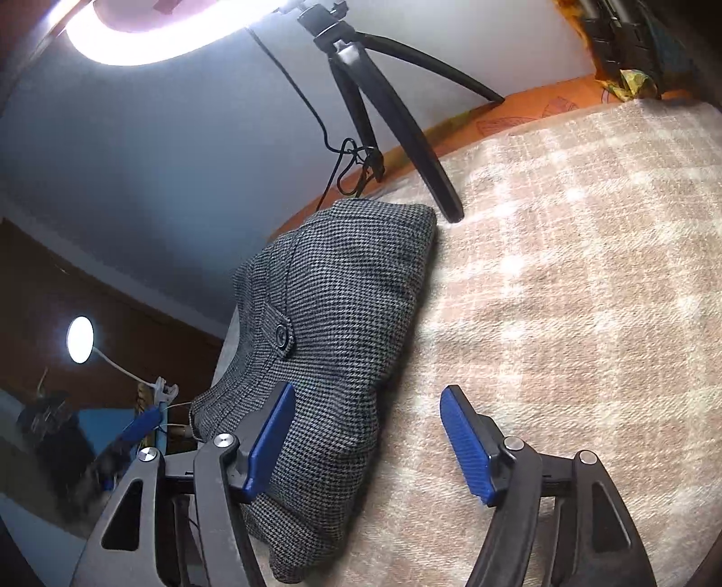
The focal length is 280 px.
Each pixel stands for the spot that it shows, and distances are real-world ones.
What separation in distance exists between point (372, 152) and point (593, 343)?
24.2 centimetres

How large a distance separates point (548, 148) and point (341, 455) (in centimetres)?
22.0

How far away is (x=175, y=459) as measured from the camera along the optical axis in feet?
0.216

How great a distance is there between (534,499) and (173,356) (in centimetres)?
165.2

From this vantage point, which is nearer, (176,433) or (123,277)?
(176,433)

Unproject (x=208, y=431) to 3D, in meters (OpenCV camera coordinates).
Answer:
(-0.134, 0.104, 0.200)

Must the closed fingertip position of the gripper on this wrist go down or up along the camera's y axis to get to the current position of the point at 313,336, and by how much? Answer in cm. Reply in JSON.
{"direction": "up", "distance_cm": 2.2}

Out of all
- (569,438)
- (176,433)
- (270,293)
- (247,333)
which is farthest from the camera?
(176,433)

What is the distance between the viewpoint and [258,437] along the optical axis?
3.10 inches

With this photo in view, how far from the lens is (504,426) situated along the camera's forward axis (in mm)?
97

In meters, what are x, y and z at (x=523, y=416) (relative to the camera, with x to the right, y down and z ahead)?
(0.064, 0.042, 0.093)

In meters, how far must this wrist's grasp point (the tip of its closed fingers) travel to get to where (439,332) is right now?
0.048

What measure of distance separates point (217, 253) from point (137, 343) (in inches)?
37.77

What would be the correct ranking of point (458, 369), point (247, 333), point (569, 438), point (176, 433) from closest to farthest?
1. point (569, 438)
2. point (458, 369)
3. point (247, 333)
4. point (176, 433)

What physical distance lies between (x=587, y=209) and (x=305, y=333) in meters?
0.177

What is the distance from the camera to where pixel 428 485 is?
0.108 meters

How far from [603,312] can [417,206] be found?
4.80 inches

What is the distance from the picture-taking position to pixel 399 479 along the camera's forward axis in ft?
0.392

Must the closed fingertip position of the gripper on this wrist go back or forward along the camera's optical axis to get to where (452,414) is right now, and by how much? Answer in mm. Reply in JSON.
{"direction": "back", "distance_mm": 31}

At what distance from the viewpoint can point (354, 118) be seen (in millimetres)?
208

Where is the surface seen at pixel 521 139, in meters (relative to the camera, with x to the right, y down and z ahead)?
(0.115, -0.124, 0.150)

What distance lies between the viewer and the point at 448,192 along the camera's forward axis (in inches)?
6.35

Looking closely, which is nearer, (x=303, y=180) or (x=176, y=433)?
(x=303, y=180)

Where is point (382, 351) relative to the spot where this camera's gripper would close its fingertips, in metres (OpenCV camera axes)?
(0.009, -0.017, 0.010)

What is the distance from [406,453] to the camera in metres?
0.124

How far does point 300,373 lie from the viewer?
0.173 meters

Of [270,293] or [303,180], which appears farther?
[303,180]
